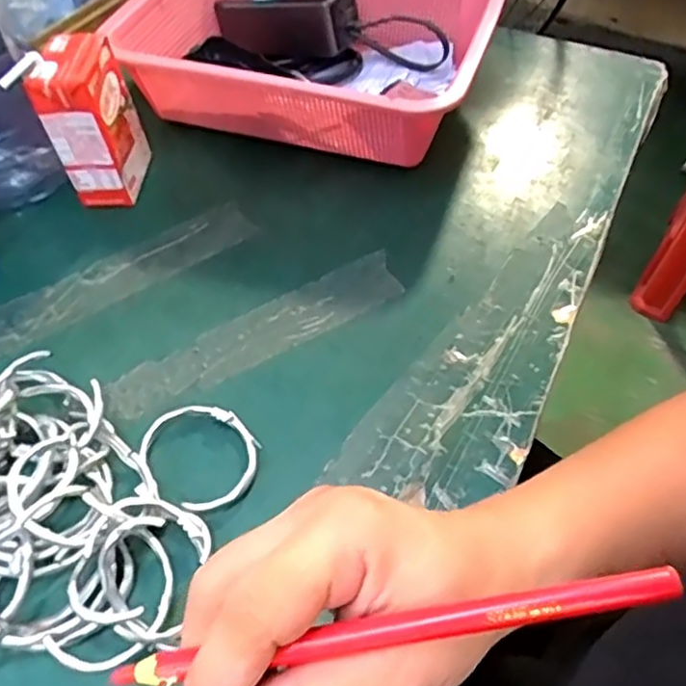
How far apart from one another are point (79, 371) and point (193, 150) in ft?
0.732

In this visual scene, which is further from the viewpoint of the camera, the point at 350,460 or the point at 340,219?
the point at 340,219

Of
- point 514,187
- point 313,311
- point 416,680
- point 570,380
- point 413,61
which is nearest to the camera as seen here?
point 416,680

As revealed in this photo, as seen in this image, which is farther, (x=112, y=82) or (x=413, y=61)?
(x=413, y=61)

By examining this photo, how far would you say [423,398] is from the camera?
39.0 cm

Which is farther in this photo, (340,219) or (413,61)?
(413,61)

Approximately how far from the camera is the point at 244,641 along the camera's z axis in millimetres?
179

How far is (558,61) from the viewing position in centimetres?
59.6

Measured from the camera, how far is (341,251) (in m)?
0.459

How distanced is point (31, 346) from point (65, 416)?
0.222 ft

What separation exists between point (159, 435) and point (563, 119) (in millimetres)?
418

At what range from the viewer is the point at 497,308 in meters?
0.428

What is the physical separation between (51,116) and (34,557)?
283 mm

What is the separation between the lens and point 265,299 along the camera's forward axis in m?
0.446

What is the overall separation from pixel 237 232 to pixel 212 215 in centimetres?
3.0

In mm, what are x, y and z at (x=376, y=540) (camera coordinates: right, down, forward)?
(10, 59, 196)

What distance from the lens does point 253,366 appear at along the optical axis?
0.410 metres

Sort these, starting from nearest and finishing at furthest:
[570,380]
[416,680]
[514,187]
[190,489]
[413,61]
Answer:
[416,680] → [190,489] → [514,187] → [413,61] → [570,380]

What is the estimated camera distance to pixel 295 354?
41.5 cm

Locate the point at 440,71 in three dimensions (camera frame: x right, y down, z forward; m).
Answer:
(0.087, -0.240, 0.549)

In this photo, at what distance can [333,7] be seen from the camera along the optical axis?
529 millimetres

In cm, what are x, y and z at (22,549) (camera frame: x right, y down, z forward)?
(-15.5, 10.0, 32.8)

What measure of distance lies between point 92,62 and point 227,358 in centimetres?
22.2
